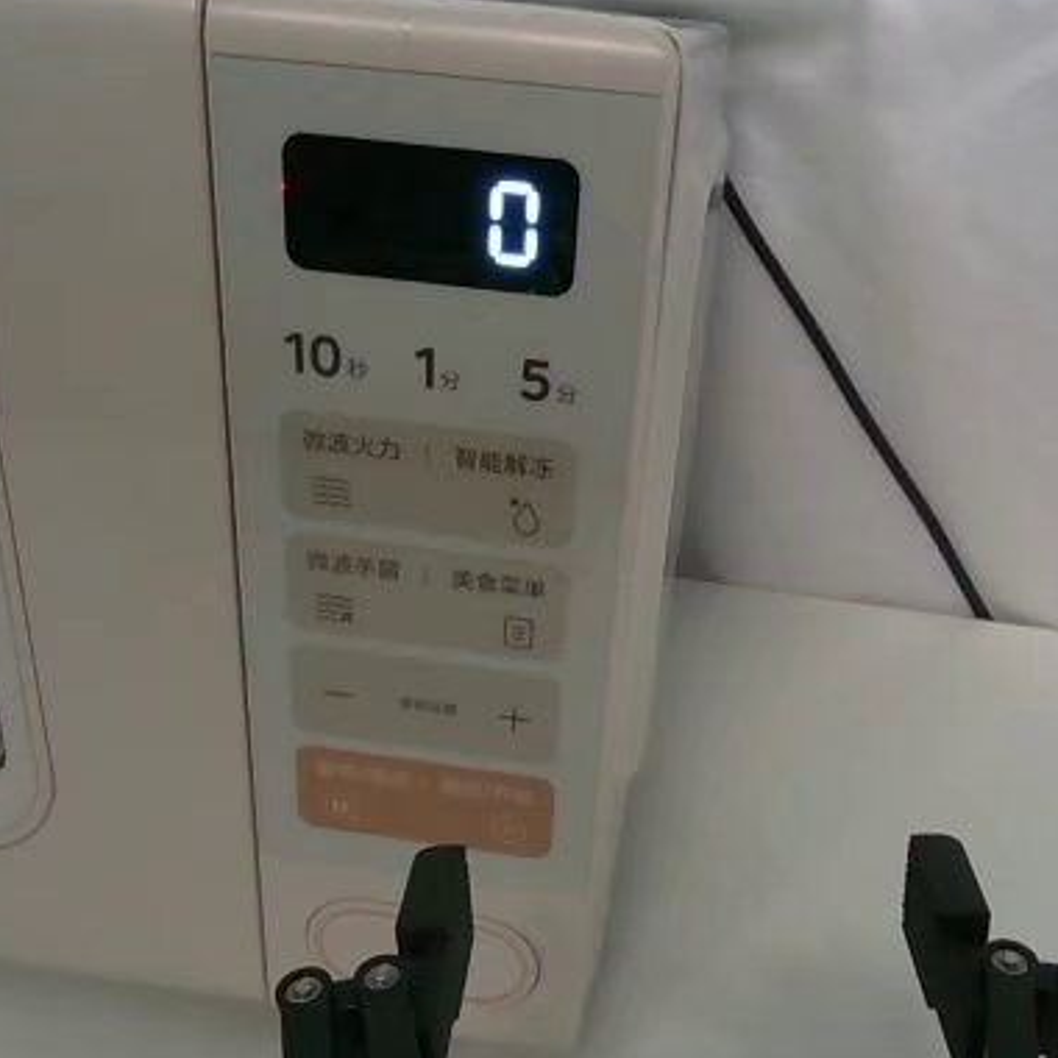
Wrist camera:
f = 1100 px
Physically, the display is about 5.2 cm in length.
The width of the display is 2.4 cm.
